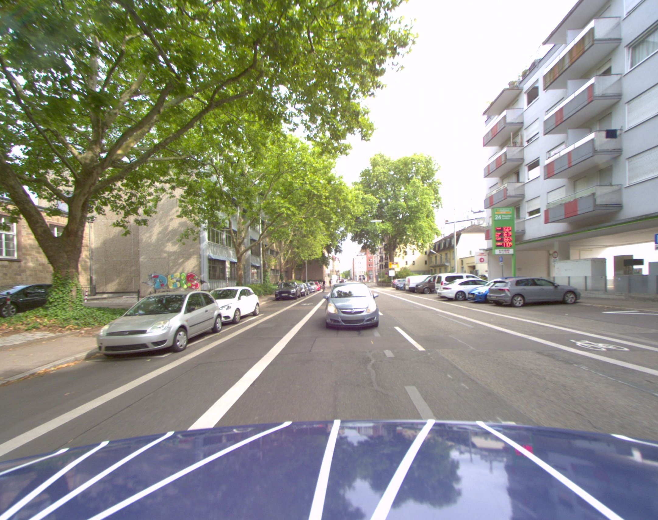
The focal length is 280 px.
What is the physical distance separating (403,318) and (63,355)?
1048 centimetres

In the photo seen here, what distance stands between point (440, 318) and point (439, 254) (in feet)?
199

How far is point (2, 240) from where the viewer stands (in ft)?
67.2

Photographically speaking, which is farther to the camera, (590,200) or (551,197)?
(551,197)

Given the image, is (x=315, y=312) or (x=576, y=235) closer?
(x=315, y=312)

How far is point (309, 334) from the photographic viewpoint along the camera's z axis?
851 cm

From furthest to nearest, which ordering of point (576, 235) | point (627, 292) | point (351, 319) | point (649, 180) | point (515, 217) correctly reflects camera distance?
1. point (515, 217)
2. point (576, 235)
3. point (627, 292)
4. point (649, 180)
5. point (351, 319)

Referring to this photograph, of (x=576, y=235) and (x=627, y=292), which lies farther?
(x=576, y=235)

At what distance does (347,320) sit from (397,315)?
3.96 metres

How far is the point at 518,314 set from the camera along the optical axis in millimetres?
11486

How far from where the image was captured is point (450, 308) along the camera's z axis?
47.7 ft

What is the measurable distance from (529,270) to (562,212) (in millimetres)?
12530

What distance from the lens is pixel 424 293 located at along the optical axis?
2801 centimetres

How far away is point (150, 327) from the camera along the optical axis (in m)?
6.25

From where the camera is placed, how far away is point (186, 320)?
7148 millimetres

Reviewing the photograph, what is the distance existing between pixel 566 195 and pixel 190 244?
29838mm

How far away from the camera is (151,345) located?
5.96 m

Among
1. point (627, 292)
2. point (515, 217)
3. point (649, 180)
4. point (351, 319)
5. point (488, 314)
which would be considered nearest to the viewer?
point (351, 319)

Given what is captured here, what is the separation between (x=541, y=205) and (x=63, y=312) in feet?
88.3

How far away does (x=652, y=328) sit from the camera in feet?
25.8

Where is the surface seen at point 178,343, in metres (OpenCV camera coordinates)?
(-3.65, 2.05, 6.74)

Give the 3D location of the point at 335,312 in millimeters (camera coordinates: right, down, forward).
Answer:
(201, 1604, 8307)

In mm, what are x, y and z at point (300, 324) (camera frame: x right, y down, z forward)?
(-1097, 2507, 10587)
